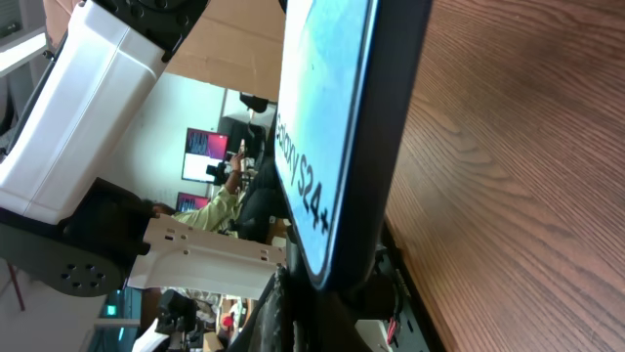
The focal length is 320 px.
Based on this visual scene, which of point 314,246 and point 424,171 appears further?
point 424,171

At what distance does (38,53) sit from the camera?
3.368 meters

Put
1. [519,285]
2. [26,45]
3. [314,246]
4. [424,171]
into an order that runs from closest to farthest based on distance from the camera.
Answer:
[314,246]
[519,285]
[424,171]
[26,45]

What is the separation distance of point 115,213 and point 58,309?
17.137 ft

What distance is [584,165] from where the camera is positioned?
0.896 ft

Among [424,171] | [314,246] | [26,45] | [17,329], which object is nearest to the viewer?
[314,246]

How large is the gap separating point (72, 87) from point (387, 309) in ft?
1.407

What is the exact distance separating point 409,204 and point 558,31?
275mm

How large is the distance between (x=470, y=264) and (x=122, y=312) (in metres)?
5.421

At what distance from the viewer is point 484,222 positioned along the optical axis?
1.172 ft

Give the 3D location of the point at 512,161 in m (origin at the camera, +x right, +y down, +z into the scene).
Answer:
(0.218, -0.014, 0.338)

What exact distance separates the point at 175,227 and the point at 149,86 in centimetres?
16.5

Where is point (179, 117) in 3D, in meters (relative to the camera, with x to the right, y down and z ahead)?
(-1.823, -0.794, 4.414)

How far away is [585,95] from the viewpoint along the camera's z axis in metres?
0.282

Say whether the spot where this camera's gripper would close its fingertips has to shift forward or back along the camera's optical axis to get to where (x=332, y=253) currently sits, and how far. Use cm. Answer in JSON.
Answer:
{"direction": "back", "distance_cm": 4.1}

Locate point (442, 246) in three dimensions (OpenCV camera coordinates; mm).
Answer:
(174, 94, 412)

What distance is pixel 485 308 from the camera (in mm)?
337

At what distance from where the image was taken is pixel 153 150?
175.14 inches

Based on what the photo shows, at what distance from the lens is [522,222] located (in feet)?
1.036

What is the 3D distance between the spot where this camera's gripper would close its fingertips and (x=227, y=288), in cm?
29.1

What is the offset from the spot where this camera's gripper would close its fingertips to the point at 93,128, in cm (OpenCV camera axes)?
(-16.0, -6.9, 13.8)

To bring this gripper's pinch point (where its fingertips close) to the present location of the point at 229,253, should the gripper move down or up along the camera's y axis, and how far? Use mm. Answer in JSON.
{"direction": "down", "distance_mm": 52}

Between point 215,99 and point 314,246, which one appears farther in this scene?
point 215,99

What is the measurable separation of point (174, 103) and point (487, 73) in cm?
456.2

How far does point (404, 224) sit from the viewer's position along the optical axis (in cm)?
49.5

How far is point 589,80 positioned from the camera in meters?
0.281
